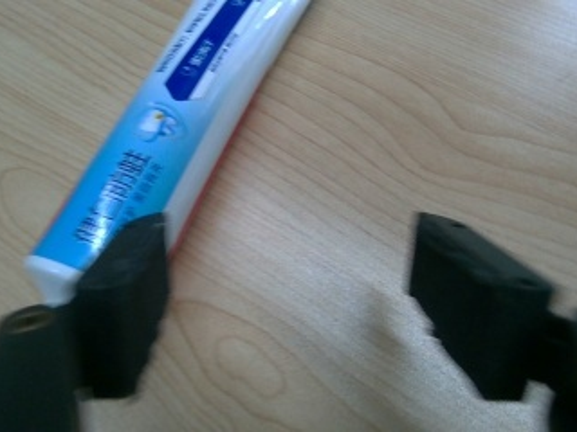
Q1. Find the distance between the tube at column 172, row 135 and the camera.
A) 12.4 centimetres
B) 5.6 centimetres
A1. A

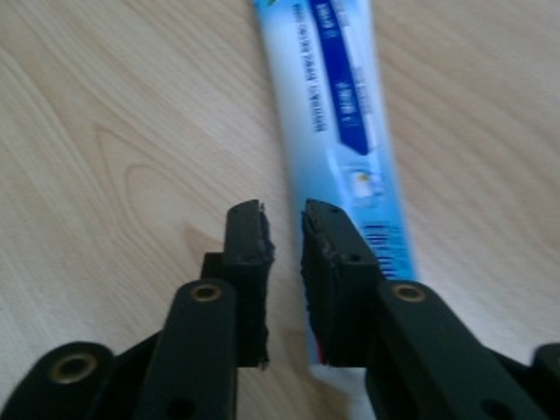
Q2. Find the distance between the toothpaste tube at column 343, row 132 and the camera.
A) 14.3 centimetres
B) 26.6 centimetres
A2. A

